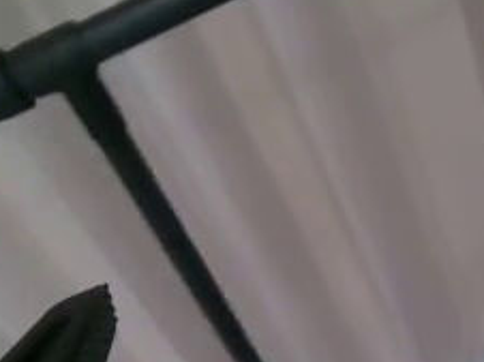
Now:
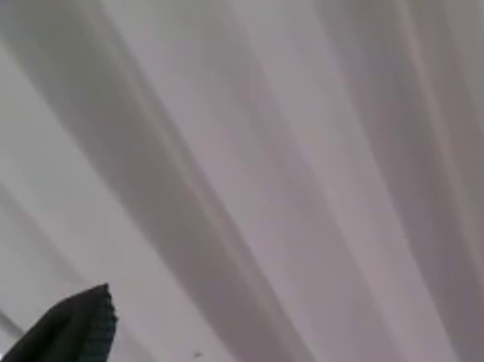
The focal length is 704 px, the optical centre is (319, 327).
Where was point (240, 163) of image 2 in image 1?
[21, 301]
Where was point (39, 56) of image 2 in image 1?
out of view
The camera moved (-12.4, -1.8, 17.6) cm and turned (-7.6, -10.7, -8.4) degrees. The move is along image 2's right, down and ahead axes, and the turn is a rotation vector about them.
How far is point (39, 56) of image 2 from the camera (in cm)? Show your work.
Match in image 1: out of view, so can't triangulate
Depth by eye ≈ 81.0 cm
